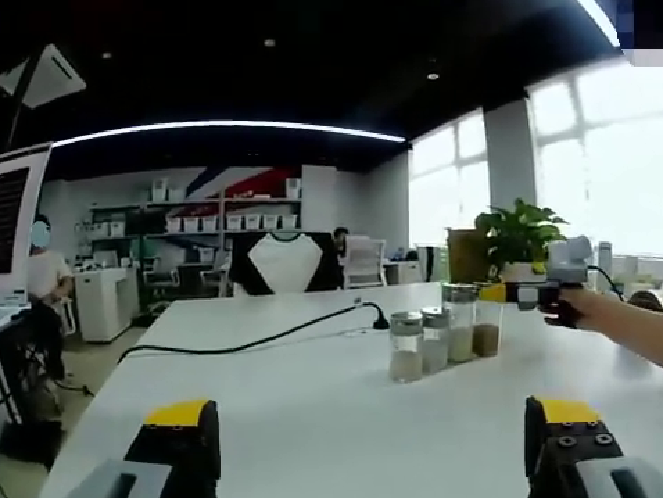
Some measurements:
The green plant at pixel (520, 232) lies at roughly 89cm from the camera.
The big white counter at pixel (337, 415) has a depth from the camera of 28cm.
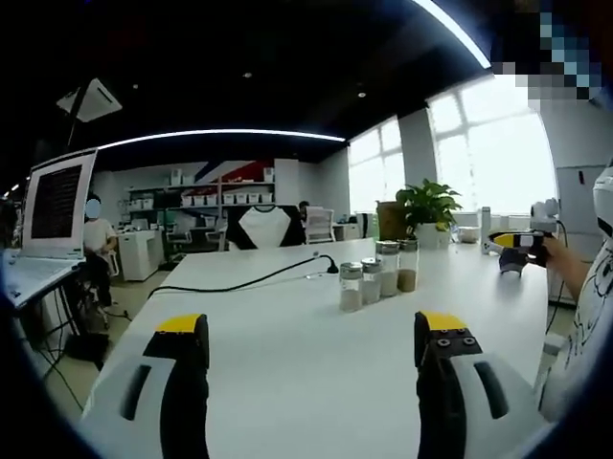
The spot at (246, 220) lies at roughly 117cm from the camera.
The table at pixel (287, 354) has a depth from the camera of 23cm.
